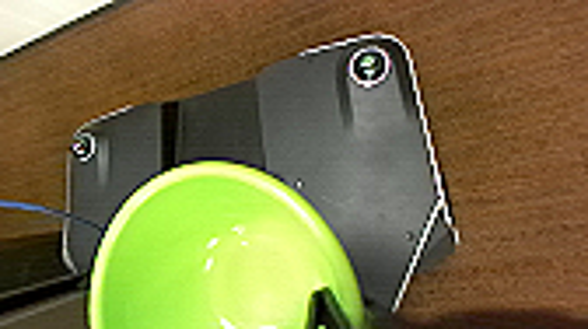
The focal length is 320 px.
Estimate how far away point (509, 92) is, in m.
0.507
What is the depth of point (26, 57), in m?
0.980
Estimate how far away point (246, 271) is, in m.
0.166
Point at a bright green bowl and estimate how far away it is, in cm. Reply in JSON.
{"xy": [218, 253], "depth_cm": 17.1}
